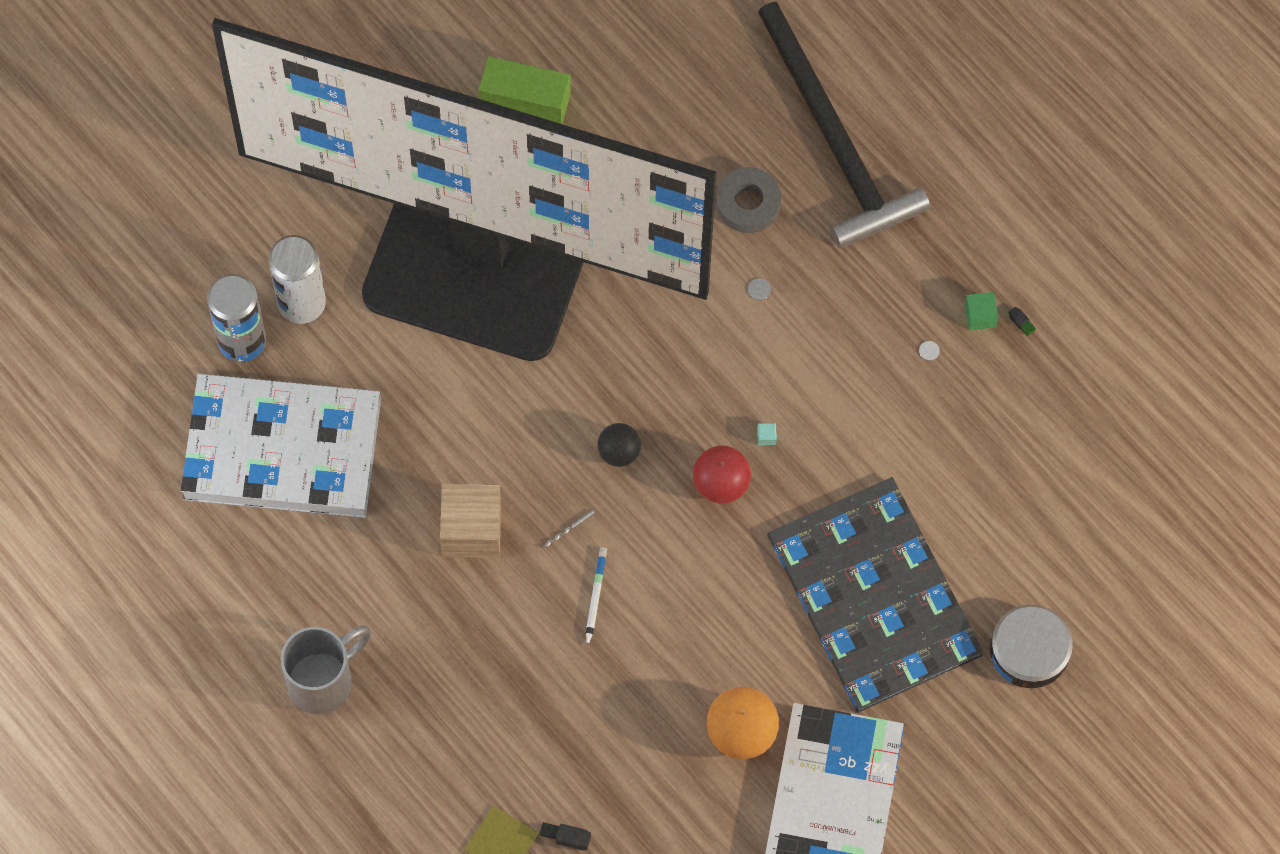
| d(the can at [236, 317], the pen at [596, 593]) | 1.6 ft |
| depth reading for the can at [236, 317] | 14.1 ft |
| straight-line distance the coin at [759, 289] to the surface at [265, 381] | 1.8 ft |
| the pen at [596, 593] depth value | 14.2 ft |
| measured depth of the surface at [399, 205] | 14.7 ft |
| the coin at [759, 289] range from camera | 14.6 ft |
